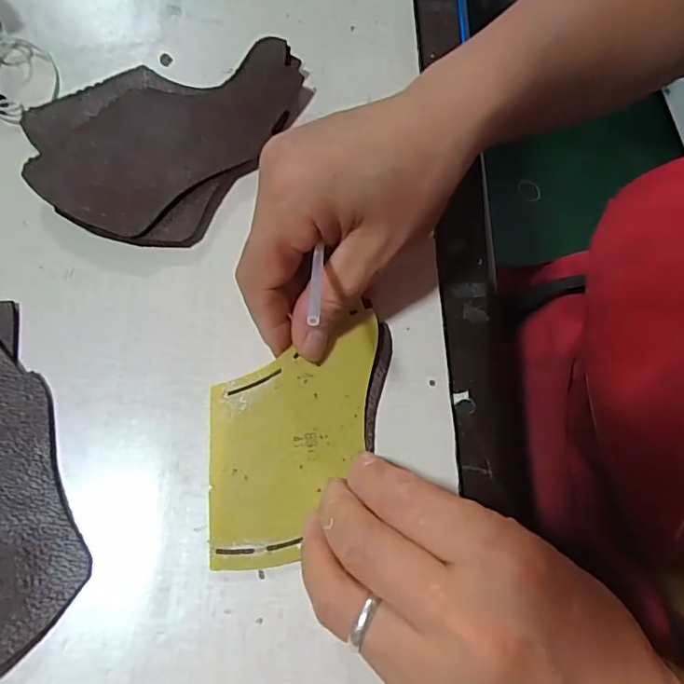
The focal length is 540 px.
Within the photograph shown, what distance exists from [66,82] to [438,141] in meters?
0.24

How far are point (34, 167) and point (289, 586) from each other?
244 mm

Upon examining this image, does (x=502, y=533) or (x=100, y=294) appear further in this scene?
(x=100, y=294)

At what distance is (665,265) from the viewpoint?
18.0 centimetres

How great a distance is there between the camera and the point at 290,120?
0.30 metres

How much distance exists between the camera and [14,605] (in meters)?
0.22

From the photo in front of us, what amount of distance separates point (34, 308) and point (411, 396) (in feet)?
0.62

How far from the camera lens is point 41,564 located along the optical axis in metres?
0.22

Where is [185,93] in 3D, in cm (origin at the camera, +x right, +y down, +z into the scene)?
(-9.0, -14.2, 30.8)

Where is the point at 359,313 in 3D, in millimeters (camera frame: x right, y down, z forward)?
(8, -13, 253)

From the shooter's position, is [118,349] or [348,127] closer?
[348,127]

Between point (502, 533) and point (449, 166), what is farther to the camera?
point (449, 166)

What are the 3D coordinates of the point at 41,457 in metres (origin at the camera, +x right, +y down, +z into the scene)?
(-0.134, 0.051, 0.240)

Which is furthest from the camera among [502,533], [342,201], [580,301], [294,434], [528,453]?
[580,301]

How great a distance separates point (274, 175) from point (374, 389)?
106mm

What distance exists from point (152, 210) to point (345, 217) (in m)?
0.12

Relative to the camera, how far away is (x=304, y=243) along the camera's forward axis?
213 mm

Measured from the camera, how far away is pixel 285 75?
0.30 meters

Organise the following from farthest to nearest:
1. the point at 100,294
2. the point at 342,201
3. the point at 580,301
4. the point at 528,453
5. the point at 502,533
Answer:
the point at 580,301 → the point at 528,453 → the point at 100,294 → the point at 342,201 → the point at 502,533

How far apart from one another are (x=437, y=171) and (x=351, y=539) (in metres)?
0.14

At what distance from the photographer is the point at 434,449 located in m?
0.25

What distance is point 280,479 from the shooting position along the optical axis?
23.4 cm

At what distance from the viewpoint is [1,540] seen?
0.733 ft
